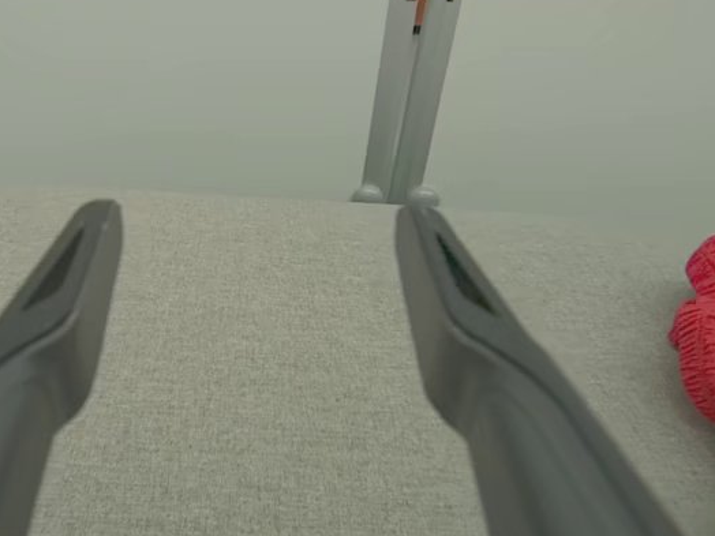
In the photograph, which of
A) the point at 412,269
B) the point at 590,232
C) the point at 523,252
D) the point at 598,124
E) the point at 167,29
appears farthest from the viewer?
the point at 598,124

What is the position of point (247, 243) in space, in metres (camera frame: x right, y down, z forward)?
(-0.068, -0.015, 0.415)

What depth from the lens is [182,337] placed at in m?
0.327

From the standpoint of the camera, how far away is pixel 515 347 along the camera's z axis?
83mm

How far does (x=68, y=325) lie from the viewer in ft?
0.259

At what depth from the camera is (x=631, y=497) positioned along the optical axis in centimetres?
6.9

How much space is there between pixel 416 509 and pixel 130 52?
1.953 feet

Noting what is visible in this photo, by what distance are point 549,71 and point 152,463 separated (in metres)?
0.677

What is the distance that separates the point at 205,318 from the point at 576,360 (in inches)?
7.32

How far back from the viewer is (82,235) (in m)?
0.091

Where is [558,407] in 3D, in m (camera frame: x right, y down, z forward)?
(0.021, 0.014, 0.077)

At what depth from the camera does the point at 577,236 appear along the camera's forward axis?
0.493 meters

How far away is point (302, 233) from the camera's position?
0.441 m

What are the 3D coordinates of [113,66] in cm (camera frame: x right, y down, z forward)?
(-26.9, -22.5, 69.3)

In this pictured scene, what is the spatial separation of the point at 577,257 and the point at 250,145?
1.416 feet

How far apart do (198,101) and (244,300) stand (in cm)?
44.4

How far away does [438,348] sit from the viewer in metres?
0.089

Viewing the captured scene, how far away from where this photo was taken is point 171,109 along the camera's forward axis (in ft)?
2.399

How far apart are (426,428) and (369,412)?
0.081ft

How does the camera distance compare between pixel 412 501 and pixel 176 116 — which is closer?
pixel 412 501

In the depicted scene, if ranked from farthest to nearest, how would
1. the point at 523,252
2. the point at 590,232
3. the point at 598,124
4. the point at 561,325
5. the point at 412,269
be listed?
1. the point at 598,124
2. the point at 590,232
3. the point at 523,252
4. the point at 561,325
5. the point at 412,269

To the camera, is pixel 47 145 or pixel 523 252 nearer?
pixel 523 252
